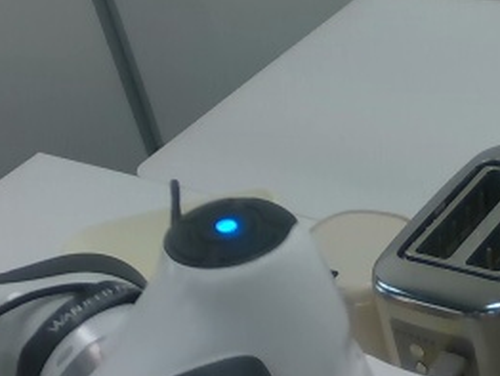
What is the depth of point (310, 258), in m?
0.61
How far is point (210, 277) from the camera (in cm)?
58.3
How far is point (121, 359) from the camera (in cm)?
59.2
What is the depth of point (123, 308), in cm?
63.9
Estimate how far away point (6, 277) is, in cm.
66.5
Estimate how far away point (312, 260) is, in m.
0.61
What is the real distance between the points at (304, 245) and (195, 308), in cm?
6.7
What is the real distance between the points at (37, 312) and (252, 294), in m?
0.14
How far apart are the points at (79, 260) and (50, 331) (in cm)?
6.3
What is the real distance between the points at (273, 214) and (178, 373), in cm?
9.7
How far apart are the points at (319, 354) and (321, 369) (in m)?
0.01
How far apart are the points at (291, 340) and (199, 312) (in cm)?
5.4
